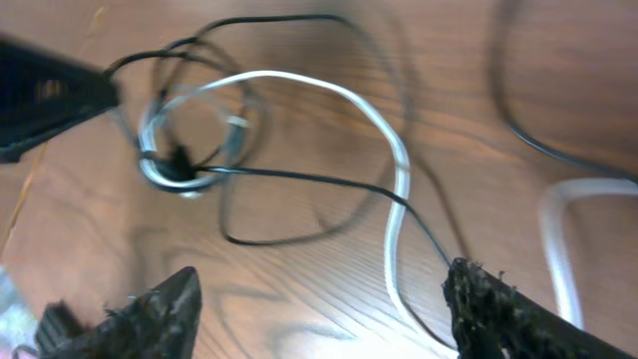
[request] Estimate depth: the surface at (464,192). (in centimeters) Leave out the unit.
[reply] 26.2
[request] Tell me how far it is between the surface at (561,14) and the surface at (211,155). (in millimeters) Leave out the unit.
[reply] 394
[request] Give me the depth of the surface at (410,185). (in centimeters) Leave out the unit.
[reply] 28.6
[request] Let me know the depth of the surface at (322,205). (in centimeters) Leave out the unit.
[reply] 32.7
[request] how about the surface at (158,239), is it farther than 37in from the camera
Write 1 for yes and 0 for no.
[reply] 0
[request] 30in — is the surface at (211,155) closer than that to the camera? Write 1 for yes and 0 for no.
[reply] 1
